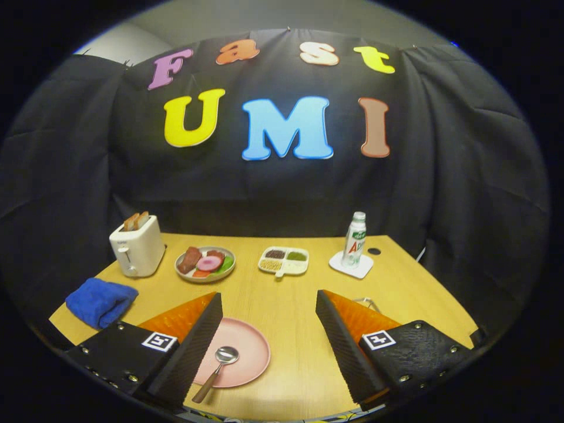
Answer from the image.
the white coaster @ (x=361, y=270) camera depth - 20.9 inches
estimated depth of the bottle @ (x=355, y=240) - 21.0 inches
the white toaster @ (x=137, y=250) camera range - 15.9 inches
